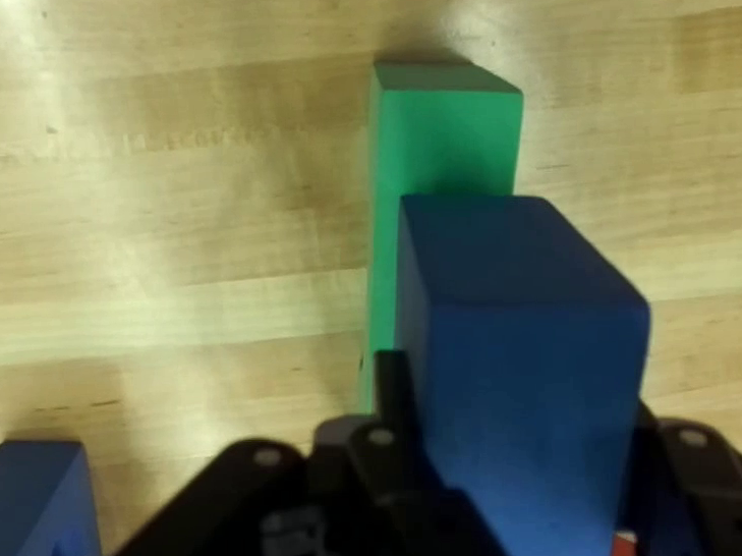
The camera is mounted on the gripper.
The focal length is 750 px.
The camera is 0.267 m above the work surface.
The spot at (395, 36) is 0.000 m above the work surface.
